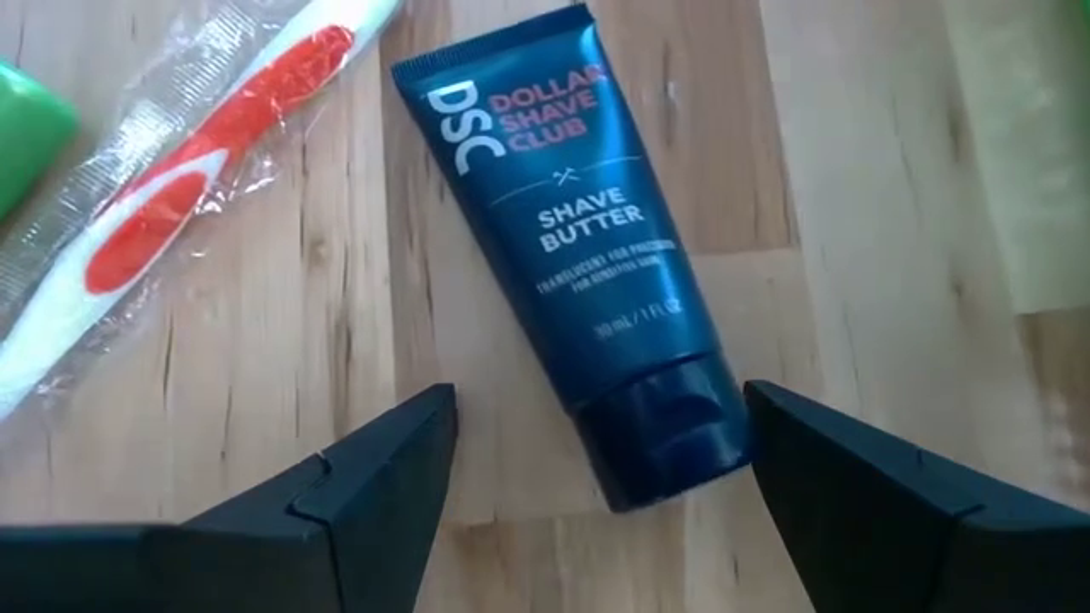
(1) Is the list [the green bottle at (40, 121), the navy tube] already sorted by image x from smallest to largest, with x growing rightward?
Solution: yes
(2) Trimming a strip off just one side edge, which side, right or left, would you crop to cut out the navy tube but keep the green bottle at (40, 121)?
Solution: right
